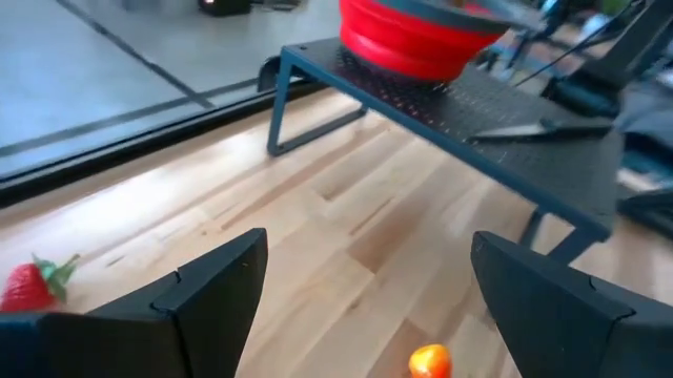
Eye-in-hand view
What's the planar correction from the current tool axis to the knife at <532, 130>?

17.1 centimetres to the right, 0.1 centimetres up

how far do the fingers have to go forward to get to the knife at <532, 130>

approx. 22.2 centimetres

